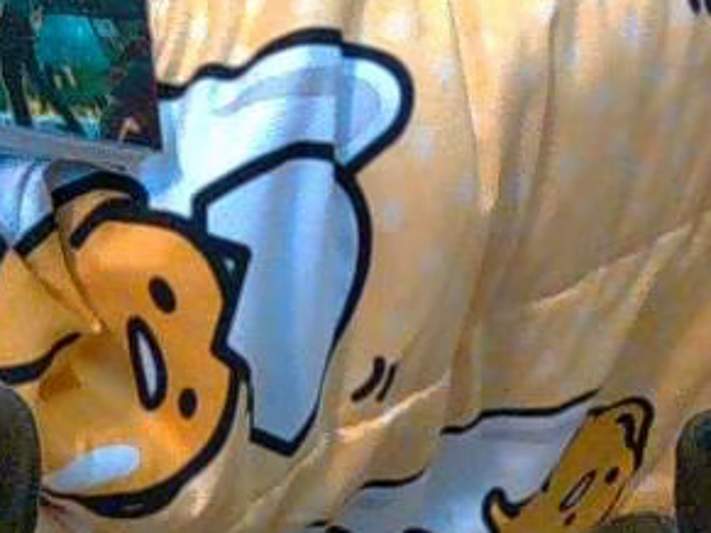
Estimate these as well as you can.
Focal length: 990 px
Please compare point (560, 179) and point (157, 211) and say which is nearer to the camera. It looks like point (157, 211) is nearer.
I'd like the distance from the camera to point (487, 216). That's 0.390 m.
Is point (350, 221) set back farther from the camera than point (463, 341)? no
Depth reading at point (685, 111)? Depth: 0.449 m.
